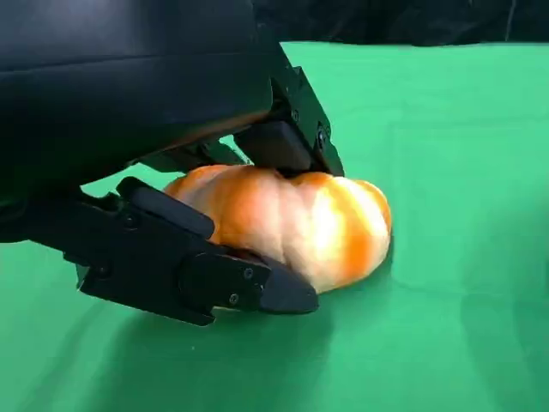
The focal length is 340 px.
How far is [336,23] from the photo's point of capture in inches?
28.37

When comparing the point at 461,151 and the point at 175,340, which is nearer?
the point at 175,340

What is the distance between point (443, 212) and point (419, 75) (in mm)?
215

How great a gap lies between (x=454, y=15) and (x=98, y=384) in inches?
31.65

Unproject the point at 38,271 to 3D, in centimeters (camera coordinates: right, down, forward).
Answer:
(-13.7, 3.7, 19.1)

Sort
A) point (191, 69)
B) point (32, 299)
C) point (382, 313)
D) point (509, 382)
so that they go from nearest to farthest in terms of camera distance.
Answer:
point (191, 69) < point (509, 382) < point (382, 313) < point (32, 299)

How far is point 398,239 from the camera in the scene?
0.18 meters

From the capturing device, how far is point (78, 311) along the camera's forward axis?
0.17 m

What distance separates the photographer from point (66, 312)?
166 mm

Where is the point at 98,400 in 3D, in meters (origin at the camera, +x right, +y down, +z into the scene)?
(-0.071, 0.076, 0.131)

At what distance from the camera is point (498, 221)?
0.589 ft

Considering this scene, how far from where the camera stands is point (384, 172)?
0.23m

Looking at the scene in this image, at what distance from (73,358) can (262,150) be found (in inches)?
4.84

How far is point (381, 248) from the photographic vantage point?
0.15 m

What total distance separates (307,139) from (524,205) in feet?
0.46

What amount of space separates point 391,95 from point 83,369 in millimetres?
312

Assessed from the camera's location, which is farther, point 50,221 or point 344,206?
point 344,206

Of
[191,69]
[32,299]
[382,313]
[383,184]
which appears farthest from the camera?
[383,184]

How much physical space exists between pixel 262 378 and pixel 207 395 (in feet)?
0.07

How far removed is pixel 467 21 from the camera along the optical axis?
655 mm

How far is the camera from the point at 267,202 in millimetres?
129

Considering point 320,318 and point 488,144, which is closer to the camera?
point 320,318

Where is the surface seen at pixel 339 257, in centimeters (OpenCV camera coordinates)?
(2.4, 2.1, 13.7)
